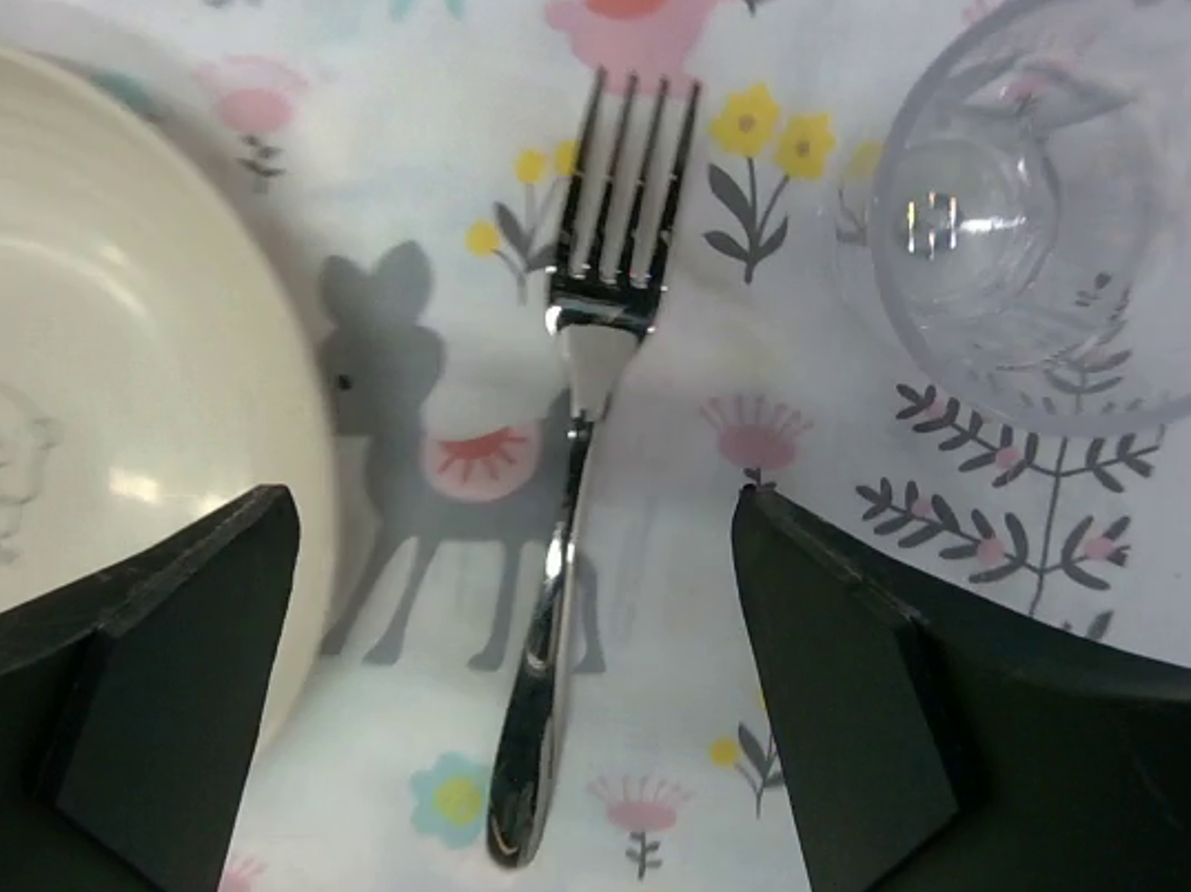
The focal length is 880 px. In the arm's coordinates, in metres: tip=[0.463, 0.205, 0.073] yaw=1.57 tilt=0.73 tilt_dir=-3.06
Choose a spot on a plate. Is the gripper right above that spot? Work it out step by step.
Plate: at (60, 353)
Spot straight below the gripper: (532, 446)
Gap right in the picture ≈ -0.112 m
Gap up in the picture ≈ 0.022 m
Picture right, in the arm's axes = (cos(yaw), sin(yaw)) = (cos(1.57), sin(1.57)) = (0.001, 1.000)
Picture up, in the arm's axes = (-sin(yaw), cos(yaw)) = (-1.000, 0.001)
Move = gap right · picture right + gap up · picture up = -0.112 · (0.001, 1.000) + 0.022 · (-1.000, 0.001) = (-0.022, -0.112) m
New position = tip + move = (0.463, 0.205) + (-0.022, -0.112) = (0.441, 0.093) m
Distance to move = √((-0.022)² + (-0.112)²) = 0.114 m
Lined up (within 0.02 m)? 0.114 ≥ 0.02, so no
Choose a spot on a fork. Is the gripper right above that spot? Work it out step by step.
Fork: at (597, 311)
Spot straight below the gripper: (532, 446)
Gap right in the picture ≈ 0.015 m
Gap up in the picture ≈ 0.031 m
Picture right, in the arm's axes = (cos(yaw), sin(yaw)) = (cos(1.57), sin(1.57)) = (0.001, 1.000)
Picture up, in the arm's axes = (-sin(yaw), cos(yaw)) = (-1.000, 0.001)
Move = gap right · picture right + gap up · picture up = 0.015 · (0.001, 1.000) + 0.031 · (-1.000, 0.001) = (-0.031, 0.015) m
New position = tip + move = (0.463, 0.205) + (-0.031, 0.015) = (0.432, 0.220) m
Distance to move = √((-0.031)² + 0.015²) = 0.034 m
Lined up (within 0.02 m)? 0.034 ≥ 0.02, so no
